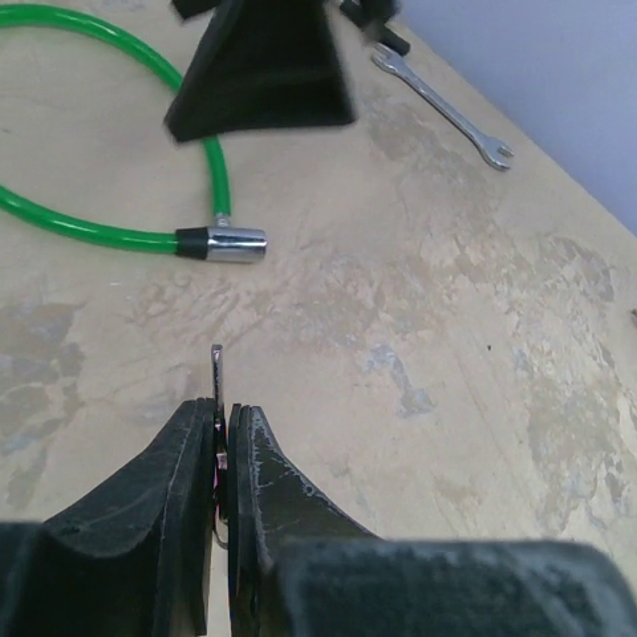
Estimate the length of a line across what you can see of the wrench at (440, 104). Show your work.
True span ~ 17.4 cm
Opposite edges: (376, 47), (510, 166)
Apparent span = sqrt((510 - 376)**2 + (166 - 47)**2) = 179 px
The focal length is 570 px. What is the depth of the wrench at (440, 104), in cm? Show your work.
Distance = focal length * true span / apparent span = 570 * 17.4 / 179 = 55.4 cm
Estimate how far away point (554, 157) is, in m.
0.627
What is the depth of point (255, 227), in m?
0.407
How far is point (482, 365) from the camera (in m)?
0.422
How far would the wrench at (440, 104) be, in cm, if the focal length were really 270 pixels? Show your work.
Distance = focal length * true span / apparent span = 270 * 17.4 / 179 = 26.2 cm
